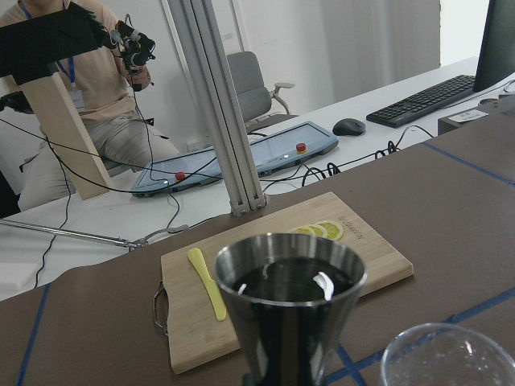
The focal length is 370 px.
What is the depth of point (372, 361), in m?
0.406
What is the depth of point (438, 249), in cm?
52.3
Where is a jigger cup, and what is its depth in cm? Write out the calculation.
Location: (288, 339)
Edges: (227, 309), (351, 309)
Size in the image = 351 - 227 = 124 px
True size ~ 6.2 cm
Depth = focal length * true size / size in the image = 370 * 6.2 / 124 = 18.5 cm
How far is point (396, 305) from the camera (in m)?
0.461
